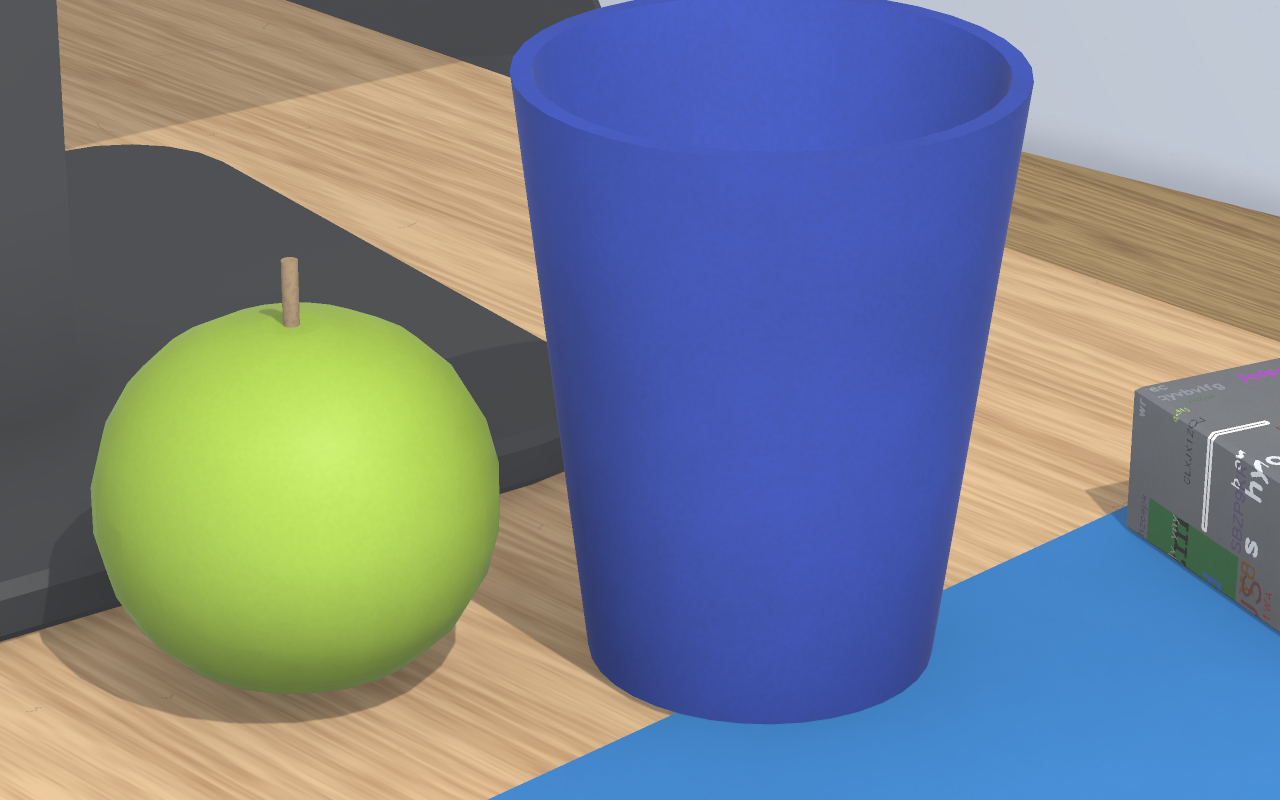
Which of point (89, 508) or point (241, 177) is the shorter distance from the camera? Point (89, 508) is nearer the lens.
Quick one: depth of the cup at (766, 331) (inches)? I'd estimate 21.2 in.
Work out how far point (620, 278) is from the camera's viewpoint. [inches] It's 21.4 in away.
